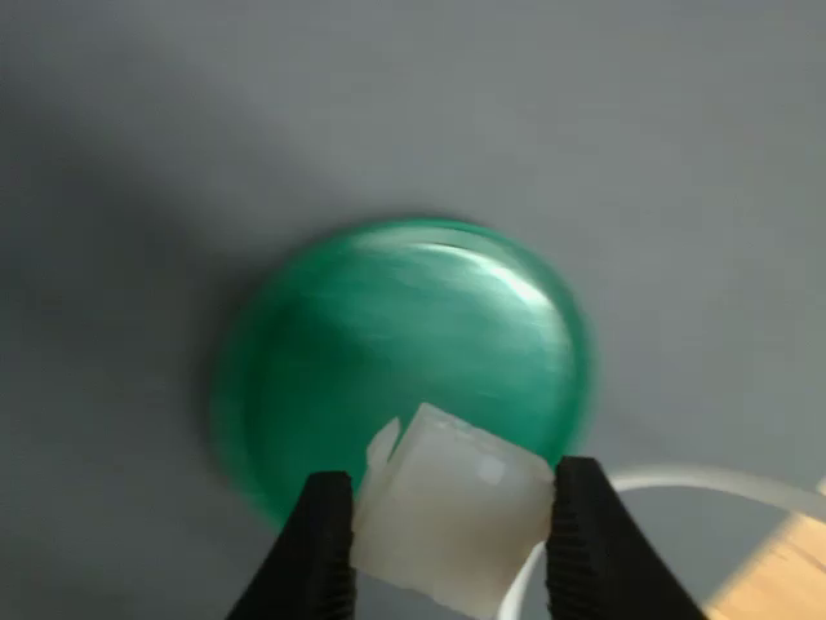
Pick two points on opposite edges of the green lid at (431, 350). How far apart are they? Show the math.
Physical size ≈ 9.2 cm
Opposite edges: (212, 399), (581, 318)
Size in the image = √((581 − 212)² + (399 − 318)²) = 378 px
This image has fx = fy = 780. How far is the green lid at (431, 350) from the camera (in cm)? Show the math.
Depth = focal length × physical size / size in the image = 780 × 9.2 / 378 = 19.0 cm
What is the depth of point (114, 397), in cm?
18.3
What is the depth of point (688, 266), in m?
0.196
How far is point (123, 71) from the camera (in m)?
0.163
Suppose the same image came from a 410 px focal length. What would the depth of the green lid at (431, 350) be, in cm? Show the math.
Depth = focal length × physical size / size in the image = 410 × 9.2 / 378 = 10.0 cm
